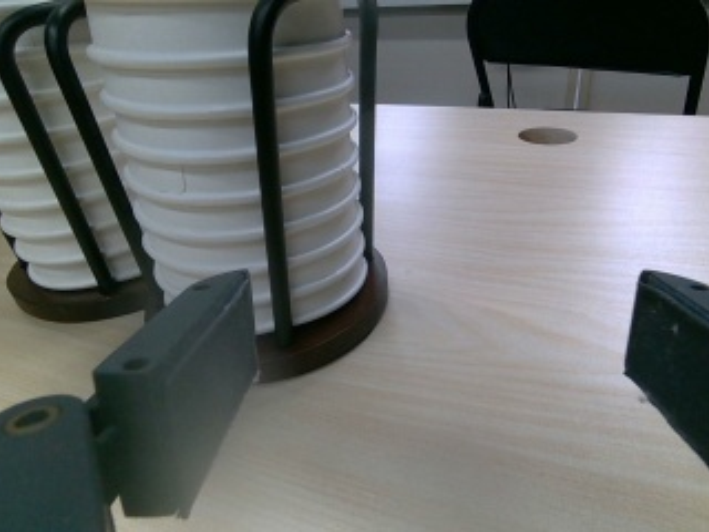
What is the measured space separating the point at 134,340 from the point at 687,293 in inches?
3.58

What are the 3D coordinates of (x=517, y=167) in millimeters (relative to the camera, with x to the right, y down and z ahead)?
(121, -73, 347)

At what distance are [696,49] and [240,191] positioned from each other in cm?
87.9

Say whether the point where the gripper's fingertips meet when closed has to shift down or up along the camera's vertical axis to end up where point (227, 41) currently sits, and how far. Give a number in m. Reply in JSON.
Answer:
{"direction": "up", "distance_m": 0.069}

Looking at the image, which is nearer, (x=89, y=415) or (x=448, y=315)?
(x=89, y=415)

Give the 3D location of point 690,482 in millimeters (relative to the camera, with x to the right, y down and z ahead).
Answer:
(98, 64, 132)

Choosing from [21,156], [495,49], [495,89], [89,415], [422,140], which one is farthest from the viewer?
[495,89]

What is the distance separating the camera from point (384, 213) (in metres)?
0.302

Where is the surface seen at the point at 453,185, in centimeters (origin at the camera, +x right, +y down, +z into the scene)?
(6.9, -5.6, 33.0)

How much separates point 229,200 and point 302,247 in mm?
31

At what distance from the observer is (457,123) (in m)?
0.453

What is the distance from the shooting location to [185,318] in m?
0.082

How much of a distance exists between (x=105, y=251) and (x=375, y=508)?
0.551 feet

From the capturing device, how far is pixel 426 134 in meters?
0.431

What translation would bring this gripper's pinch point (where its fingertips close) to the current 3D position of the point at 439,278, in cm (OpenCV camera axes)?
(2.3, 0.0, 12.5)

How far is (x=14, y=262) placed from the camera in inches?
11.67

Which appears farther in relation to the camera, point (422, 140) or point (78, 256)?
point (422, 140)

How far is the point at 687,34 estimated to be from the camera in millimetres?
715

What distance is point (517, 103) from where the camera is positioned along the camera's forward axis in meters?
1.431

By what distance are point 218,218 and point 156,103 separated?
39mm

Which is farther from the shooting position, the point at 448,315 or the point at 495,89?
the point at 495,89

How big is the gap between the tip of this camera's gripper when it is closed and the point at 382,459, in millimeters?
70

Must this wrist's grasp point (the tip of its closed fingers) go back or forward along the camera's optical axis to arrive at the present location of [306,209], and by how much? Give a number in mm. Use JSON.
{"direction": "forward", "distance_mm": 59}

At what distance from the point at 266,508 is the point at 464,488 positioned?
0.059 m

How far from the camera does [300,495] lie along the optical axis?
0.480 feet

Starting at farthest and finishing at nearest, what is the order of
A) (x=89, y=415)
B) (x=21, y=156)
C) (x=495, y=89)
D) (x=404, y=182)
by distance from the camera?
1. (x=495, y=89)
2. (x=404, y=182)
3. (x=21, y=156)
4. (x=89, y=415)

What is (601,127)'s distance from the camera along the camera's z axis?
408 millimetres
